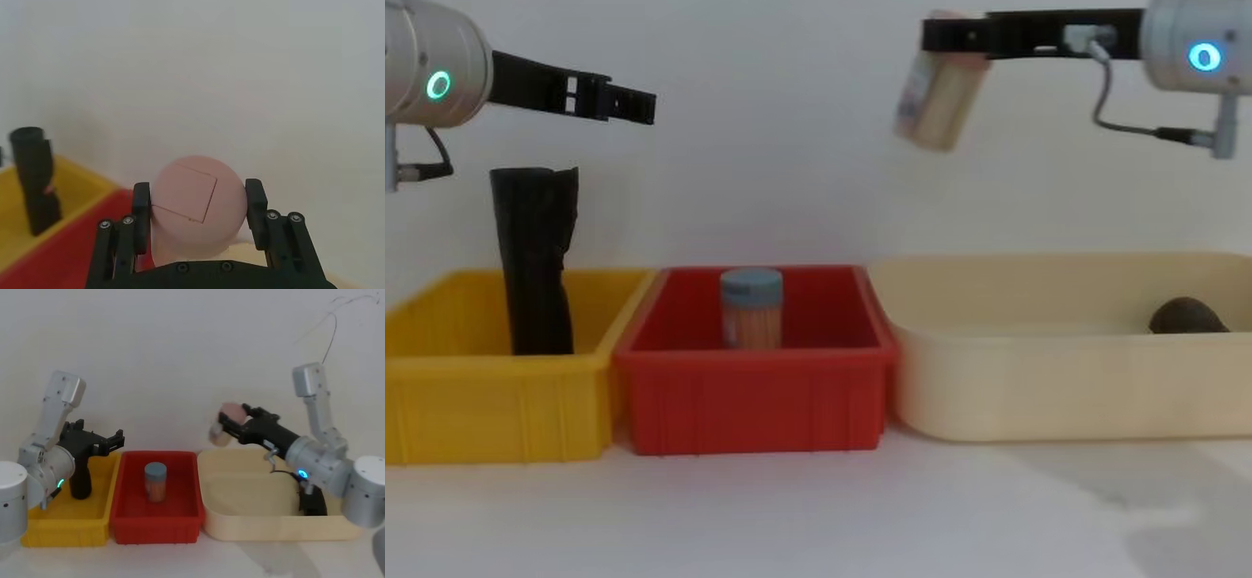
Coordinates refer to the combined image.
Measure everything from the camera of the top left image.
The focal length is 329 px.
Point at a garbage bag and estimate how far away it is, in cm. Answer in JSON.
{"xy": [36, 179], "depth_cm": 43.6}
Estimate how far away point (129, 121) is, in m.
0.444
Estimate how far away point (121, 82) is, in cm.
42.9
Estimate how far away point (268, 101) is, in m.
0.327
